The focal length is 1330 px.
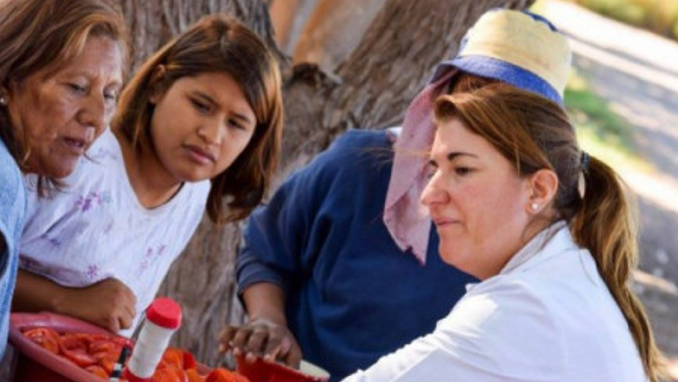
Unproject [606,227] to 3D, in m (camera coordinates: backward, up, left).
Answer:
(-2.57, -0.07, -0.51)

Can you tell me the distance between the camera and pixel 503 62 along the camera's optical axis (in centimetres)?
283

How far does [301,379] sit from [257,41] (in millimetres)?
897

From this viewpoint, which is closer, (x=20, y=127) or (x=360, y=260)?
(x=20, y=127)

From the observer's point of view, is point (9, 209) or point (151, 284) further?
point (151, 284)

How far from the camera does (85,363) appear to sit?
8.14 feet

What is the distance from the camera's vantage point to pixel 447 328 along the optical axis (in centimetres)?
240

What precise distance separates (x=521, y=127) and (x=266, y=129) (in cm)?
95

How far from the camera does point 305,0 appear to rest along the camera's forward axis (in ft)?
21.5

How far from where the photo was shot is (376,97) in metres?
4.56

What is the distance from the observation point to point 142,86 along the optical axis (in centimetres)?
327

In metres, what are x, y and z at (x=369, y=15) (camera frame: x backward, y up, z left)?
(-6.05, 0.79, -0.14)

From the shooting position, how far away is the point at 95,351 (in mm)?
2617

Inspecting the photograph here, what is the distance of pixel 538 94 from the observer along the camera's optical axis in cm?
261

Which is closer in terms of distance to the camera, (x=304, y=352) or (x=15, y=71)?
(x=15, y=71)

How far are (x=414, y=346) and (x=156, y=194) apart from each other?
0.99 meters

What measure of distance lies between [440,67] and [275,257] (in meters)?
0.65

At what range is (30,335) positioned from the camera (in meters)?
2.57

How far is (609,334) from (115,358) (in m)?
0.93

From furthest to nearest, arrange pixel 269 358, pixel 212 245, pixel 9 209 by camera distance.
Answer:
pixel 212 245, pixel 269 358, pixel 9 209

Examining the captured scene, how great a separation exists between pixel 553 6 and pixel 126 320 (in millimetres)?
26195

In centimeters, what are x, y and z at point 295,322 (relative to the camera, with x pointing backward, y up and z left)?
(-319, -31, 10)

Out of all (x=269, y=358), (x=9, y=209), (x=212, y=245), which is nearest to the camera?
(x=9, y=209)
